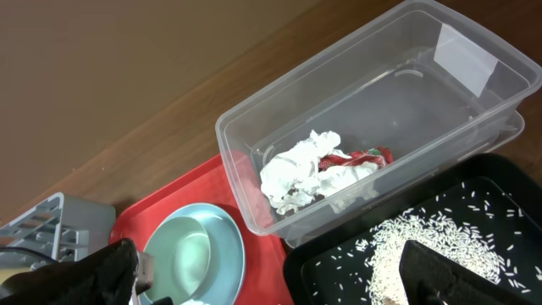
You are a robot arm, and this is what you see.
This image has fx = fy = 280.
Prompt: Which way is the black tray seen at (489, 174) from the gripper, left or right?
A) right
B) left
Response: A

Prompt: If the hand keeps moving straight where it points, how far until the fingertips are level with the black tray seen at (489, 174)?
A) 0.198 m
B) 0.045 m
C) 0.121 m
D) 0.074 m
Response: A

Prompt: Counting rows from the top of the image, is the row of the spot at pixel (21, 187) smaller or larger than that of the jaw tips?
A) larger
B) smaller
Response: B

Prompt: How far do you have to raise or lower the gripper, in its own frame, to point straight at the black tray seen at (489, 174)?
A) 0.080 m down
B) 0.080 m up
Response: A

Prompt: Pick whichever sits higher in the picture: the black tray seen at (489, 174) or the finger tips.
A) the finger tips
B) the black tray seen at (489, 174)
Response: B

